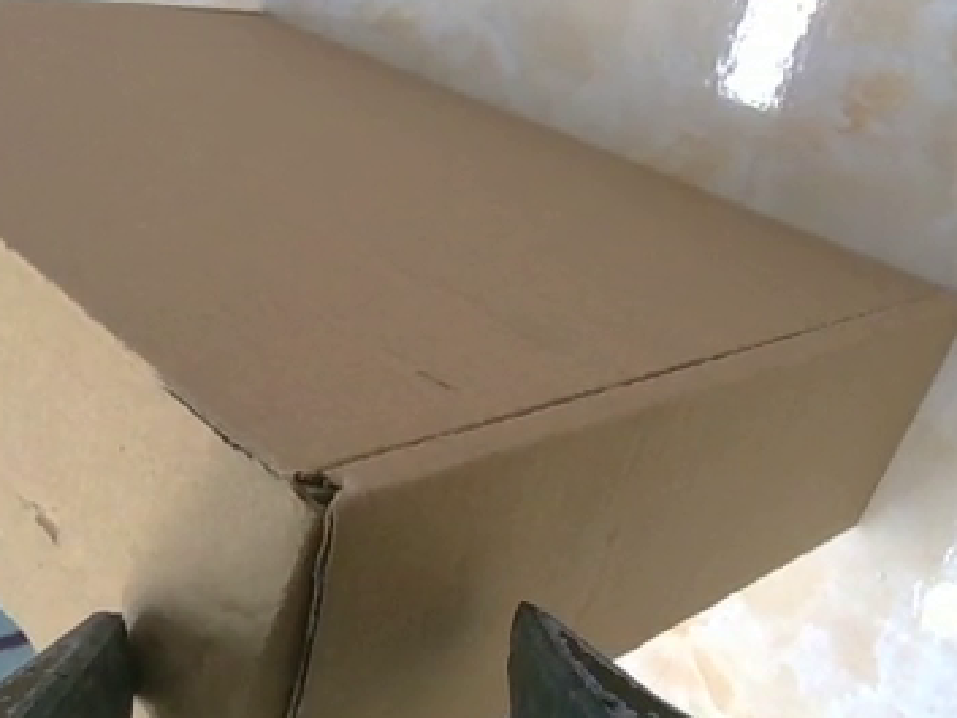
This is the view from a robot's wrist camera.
whats the distance gripper tips -> the cardboard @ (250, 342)
Report lengths in inches. Format: JSON

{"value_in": 1.6}

